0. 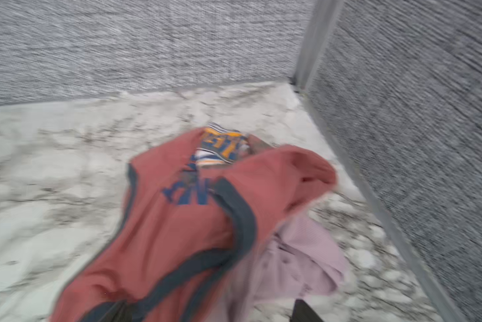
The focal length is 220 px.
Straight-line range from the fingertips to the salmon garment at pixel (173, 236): 0.11 m.
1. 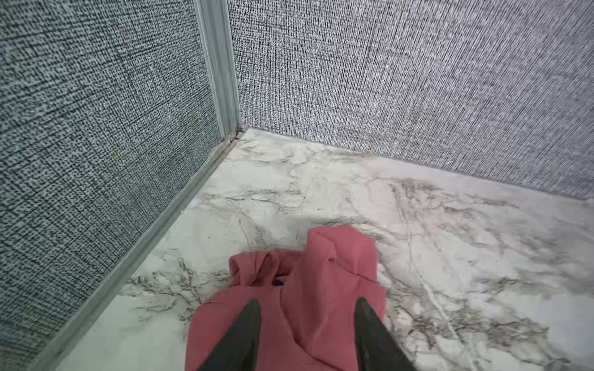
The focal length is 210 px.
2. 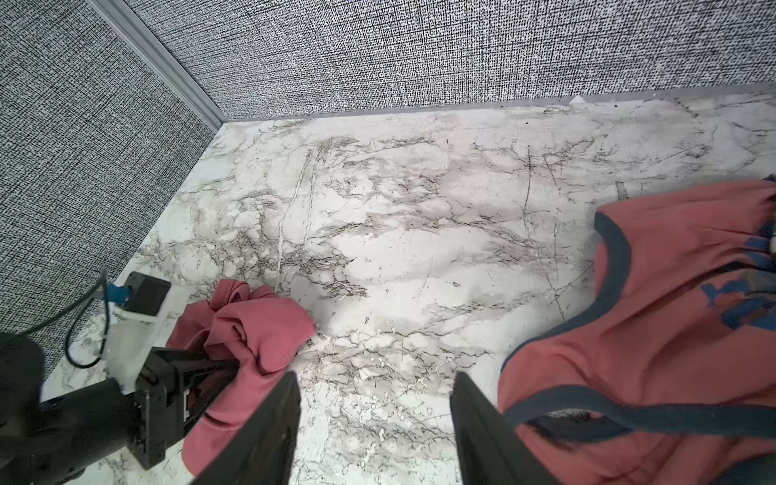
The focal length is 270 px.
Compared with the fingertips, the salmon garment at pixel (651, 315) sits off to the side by 0.21 m right.
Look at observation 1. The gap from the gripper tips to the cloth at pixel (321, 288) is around 0.10 m.
